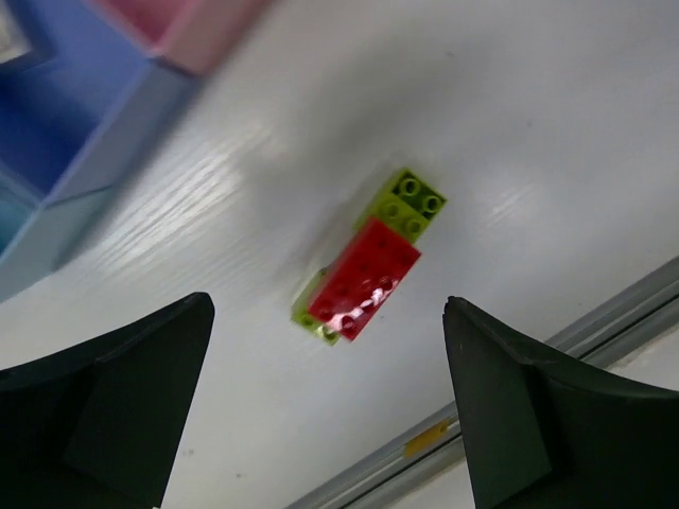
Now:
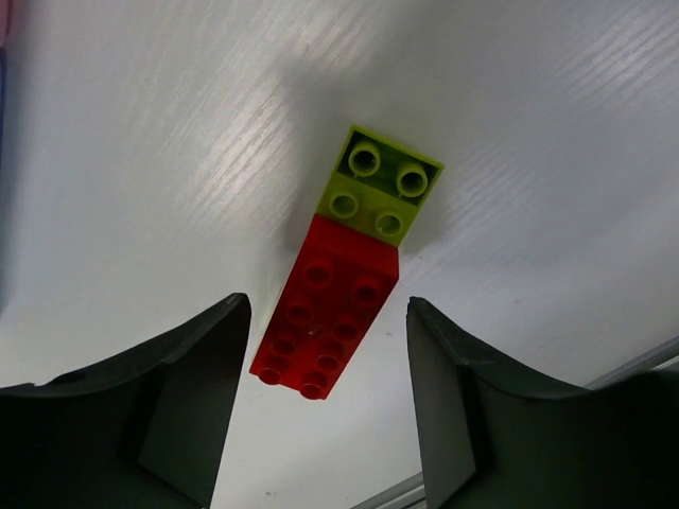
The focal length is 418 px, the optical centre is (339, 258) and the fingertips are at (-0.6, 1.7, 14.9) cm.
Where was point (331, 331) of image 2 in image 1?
[369, 291]
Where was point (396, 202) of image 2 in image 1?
[418, 214]
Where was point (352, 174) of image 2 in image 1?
[399, 193]
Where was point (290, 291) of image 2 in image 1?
[348, 257]
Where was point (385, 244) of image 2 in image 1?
[409, 238]
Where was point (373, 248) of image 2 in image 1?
[403, 239]
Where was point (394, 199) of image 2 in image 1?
[417, 213]
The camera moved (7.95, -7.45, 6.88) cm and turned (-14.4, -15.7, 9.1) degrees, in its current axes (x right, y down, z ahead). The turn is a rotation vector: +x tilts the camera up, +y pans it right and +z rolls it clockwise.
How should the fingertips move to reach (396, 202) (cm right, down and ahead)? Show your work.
In image 1: (418, 214)
Lens distortion: small
Without the rotation = (418, 214) rotated by (14.4, 15.7, -9.1) degrees = (538, 67)
Disparity in x = 538 - 396 = 142 px
Pixels from centre = 538 - 339 = 199 px
Depth = (focal length * move right - pixels from centre * move ahead) / disparity = (418 * 7.95 - 199 * 6.88) / 142 = (3323.1 - 1369.12) / 142 = 1953.98 / 142 = 13.8 cm
Right of the camera = (x - centre x) * depth / focal length = (396 - 339) * 13.8 / 418 = 1.9 cm
Down from the camera = (y - centre y) * depth / focal length = (202 - 258) * 13.8 / 418 = -1.8 cm
Offset = (right, down, depth) - fingertips = (1.9, -1.8, 13.8) - (-0.6, 1.7, 14.9) = (2.5, -3.5, -1.1) cm
Between the fingers? no
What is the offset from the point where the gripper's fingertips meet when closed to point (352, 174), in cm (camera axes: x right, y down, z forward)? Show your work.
In image 1: (399, 193)
Lens distortion: small
Without the rotation = (399, 193) rotated by (14.4, 15.7, -9.1) degrees = (512, 47)
Disparity in x = 512 - 352 = 160 px
Pixels from centre = 512 - 339 = 173 px
Depth = (focal length * move right - pixels from centre * move ahead) / disparity = (418 * 7.95 - 173 * 6.88) / 160 = (3323.1 - 1190.24) / 160 = 2132.86 / 160 = 13.3 cm
Right of the camera = (x - centre x) * depth / focal length = (352 - 339) * 13.3 / 418 = 0.4 cm
Down from the camera = (y - centre y) * depth / focal length = (174 - 258) * 13.3 / 418 = -2.7 cm
Offset = (right, down, depth) - fingertips = (0.4, -2.7, 13.3) - (-0.6, 1.7, 14.9) = (1.0, -4.4, -1.6) cm
Between the fingers? no
